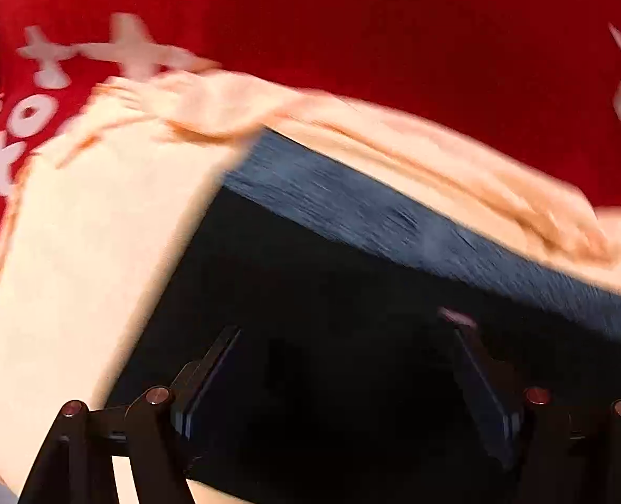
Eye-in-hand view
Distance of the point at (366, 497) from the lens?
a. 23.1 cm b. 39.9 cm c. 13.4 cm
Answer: c
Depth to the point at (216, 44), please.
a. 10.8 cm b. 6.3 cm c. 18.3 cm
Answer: c
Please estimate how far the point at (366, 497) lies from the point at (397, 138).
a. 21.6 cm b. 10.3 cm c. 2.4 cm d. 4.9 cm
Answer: a
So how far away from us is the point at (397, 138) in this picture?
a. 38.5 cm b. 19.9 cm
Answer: b
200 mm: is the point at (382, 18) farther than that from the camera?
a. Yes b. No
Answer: b
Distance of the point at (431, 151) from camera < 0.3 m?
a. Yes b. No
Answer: a
